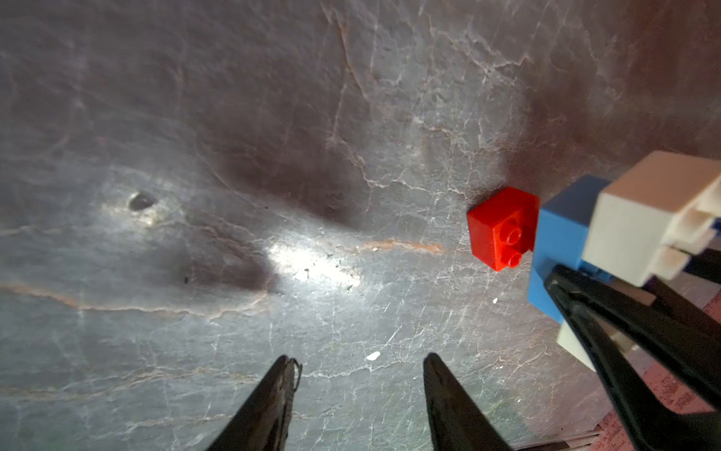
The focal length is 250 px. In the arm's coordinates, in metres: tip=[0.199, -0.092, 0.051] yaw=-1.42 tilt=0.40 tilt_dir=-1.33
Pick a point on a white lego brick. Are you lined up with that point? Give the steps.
White lego brick: pixel (657, 210)
Spot straight below the gripper: (327, 297)
Offset right in the image ~ 0.086 m
Offset up in the image ~ 0.057 m
Image right, in the arm's axes = (cos(yaw), sin(yaw)) = (cos(-1.42), sin(-1.42)) = (0.150, -0.989)
Image up, in the arm's axes = (-sin(yaw), cos(yaw)) = (0.989, 0.150)
Move = offset right * image right + offset up * image up = 0.086 * (0.150, -0.989) + 0.057 * (0.989, 0.150) = (0.069, -0.077) m
Target = tip + move = (0.199, -0.092) + (0.069, -0.077) = (0.268, -0.169) m
Length of the move = sqrt(0.069**2 + (-0.077)**2) = 0.103 m
Lined up (within 0.02 m)? 0.103 >= 0.02, so no
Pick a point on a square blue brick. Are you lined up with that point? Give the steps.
Square blue brick: pixel (567, 212)
Spot straight below the gripper: (327, 297)
Offset right in the image ~ 0.094 m
Offset up in the image ~ 0.045 m
Image right, in the arm's axes = (cos(yaw), sin(yaw)) = (cos(-1.42), sin(-1.42)) = (0.150, -0.989)
Image up, in the arm's axes = (-sin(yaw), cos(yaw)) = (0.989, 0.150)
Move = offset right * image right + offset up * image up = 0.094 * (0.150, -0.989) + 0.045 * (0.989, 0.150) = (0.059, -0.086) m
Target = tip + move = (0.199, -0.092) + (0.059, -0.086) = (0.258, -0.178) m
Length of the move = sqrt(0.059**2 + (-0.086)**2) = 0.104 m
Lined up (within 0.02 m)? 0.104 >= 0.02, so no
